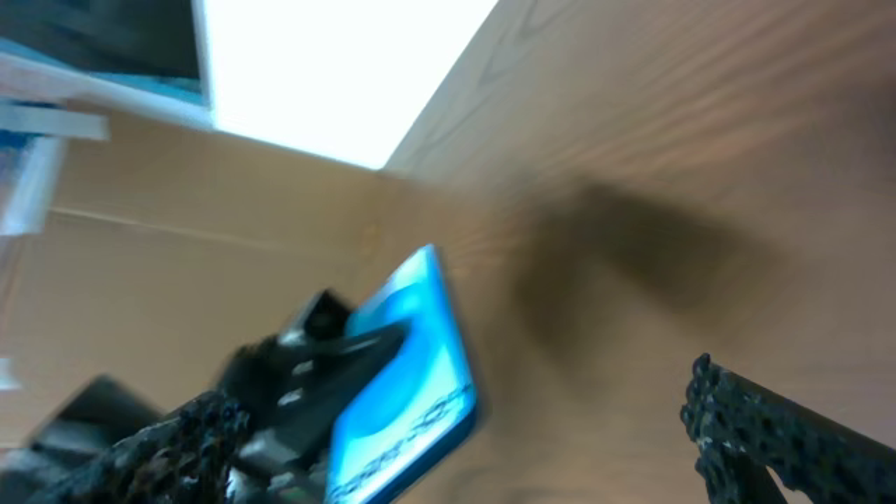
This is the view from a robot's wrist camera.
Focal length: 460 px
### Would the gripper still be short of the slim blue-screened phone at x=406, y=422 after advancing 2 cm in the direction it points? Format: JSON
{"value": true}

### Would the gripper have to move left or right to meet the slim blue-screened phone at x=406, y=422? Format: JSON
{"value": "left"}

